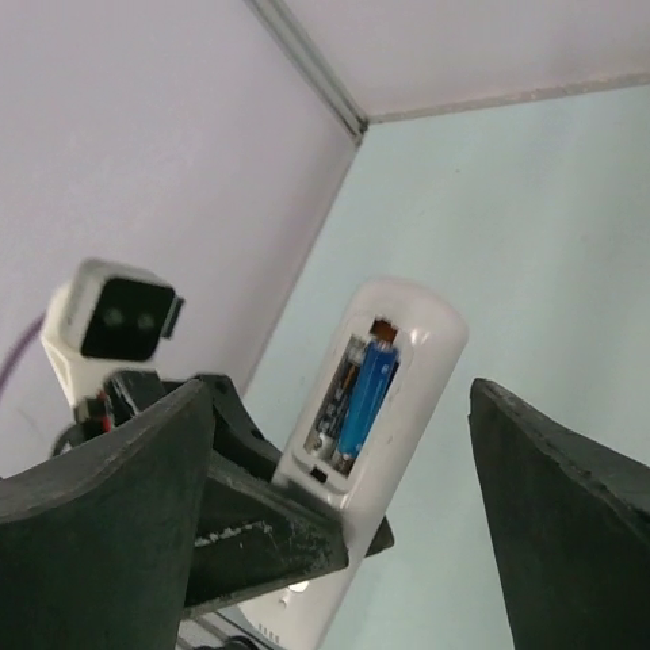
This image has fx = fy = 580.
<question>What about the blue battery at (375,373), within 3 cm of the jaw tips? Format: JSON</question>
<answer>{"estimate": false}</answer>
